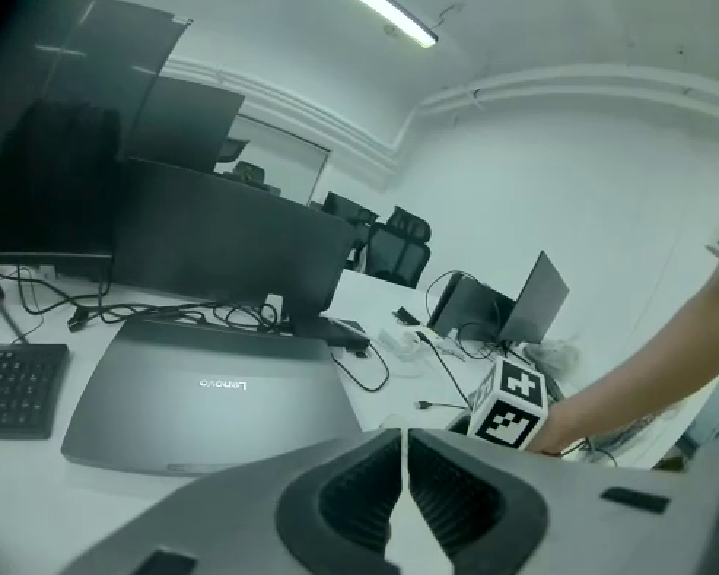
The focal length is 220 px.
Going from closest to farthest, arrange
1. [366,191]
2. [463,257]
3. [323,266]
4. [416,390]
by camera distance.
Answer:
[416,390]
[323,266]
[463,257]
[366,191]

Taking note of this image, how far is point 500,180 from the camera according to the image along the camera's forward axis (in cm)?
175.3

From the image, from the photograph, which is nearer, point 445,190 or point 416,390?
point 416,390

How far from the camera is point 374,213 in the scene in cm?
275.9

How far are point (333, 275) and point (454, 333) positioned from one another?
0.53 m

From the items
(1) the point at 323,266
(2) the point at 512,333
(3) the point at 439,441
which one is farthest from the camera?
(2) the point at 512,333

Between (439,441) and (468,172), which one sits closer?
(439,441)

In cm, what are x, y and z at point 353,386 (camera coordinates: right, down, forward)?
(-1.5, 18.3, 38.7)

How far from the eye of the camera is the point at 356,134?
2.73 m

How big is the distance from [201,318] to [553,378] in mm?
1388

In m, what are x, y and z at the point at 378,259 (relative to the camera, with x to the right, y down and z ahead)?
(0.123, -0.191, 1.468)

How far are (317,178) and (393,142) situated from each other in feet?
4.07

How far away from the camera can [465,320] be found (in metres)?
0.77

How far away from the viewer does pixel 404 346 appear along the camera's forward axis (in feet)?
1.80

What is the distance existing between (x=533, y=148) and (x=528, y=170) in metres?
0.26

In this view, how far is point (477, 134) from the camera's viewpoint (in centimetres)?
212.4

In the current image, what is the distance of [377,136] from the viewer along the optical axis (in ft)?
9.42

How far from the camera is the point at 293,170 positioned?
3.18 metres

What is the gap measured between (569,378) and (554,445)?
1.17 meters

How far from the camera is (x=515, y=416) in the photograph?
0.522 ft

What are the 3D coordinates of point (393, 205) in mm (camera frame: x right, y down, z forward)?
(485, -1277, 3301)

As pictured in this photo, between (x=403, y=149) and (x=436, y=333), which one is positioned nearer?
(x=436, y=333)

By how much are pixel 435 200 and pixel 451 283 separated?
215.3 centimetres
